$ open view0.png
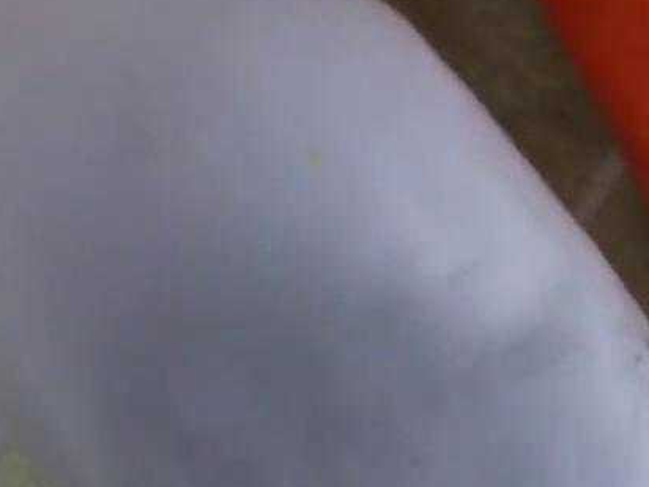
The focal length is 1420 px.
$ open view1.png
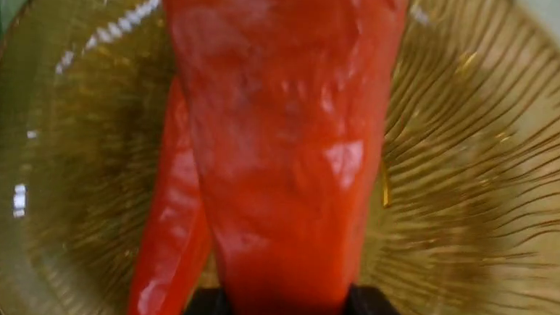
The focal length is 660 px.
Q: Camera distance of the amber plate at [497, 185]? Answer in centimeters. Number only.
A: 23.1
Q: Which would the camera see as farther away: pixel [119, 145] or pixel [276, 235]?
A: pixel [119, 145]
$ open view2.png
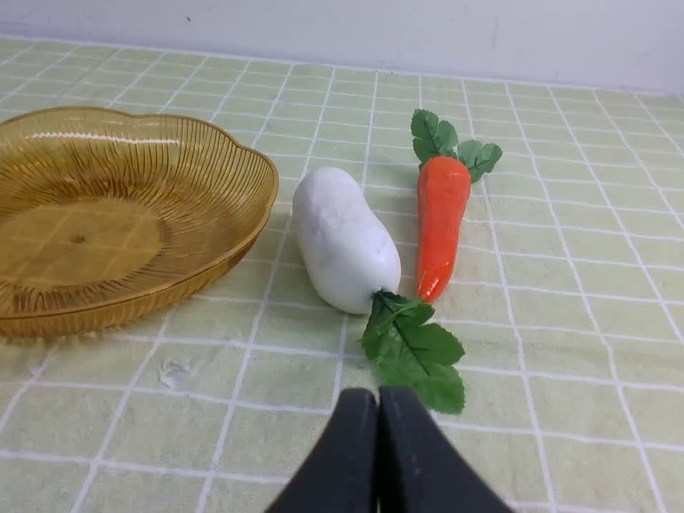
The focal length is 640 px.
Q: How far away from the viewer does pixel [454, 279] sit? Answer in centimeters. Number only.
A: 40.3
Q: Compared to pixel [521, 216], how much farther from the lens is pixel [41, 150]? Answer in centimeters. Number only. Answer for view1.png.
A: 6.6
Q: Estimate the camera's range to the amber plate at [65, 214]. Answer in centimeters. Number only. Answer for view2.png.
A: 43.7
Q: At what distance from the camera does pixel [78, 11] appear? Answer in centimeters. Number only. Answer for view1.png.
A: 27.3
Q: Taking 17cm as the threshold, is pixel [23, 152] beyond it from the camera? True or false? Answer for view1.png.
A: true
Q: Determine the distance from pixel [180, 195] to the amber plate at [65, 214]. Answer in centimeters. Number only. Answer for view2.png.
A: 7.6
